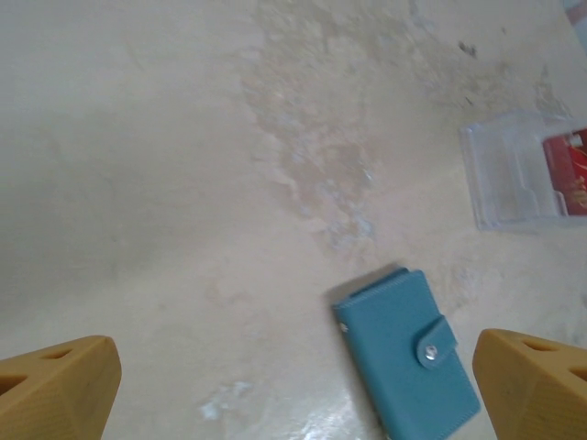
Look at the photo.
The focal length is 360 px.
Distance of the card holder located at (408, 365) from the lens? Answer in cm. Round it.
Approximately 23 centimeters
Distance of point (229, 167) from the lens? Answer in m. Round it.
Approximately 0.23 meters
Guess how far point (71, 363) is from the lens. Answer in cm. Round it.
Approximately 8 centimeters
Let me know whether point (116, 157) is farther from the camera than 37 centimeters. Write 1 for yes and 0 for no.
0
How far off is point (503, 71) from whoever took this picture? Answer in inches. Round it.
Approximately 17 inches
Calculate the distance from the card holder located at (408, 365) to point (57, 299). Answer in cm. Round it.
Approximately 21 centimeters
